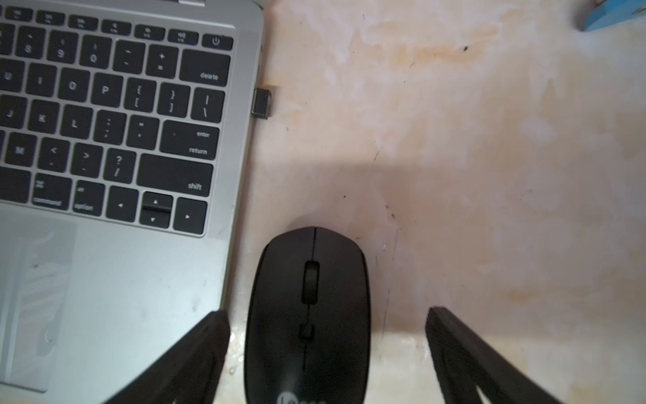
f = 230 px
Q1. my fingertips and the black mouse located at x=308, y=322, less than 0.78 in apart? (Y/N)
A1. Y

